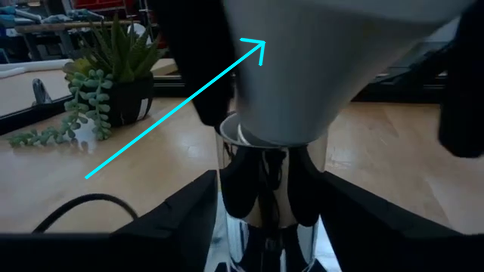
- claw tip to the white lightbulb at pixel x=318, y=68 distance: 2.7 inches
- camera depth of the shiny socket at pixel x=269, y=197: 3.1 inches
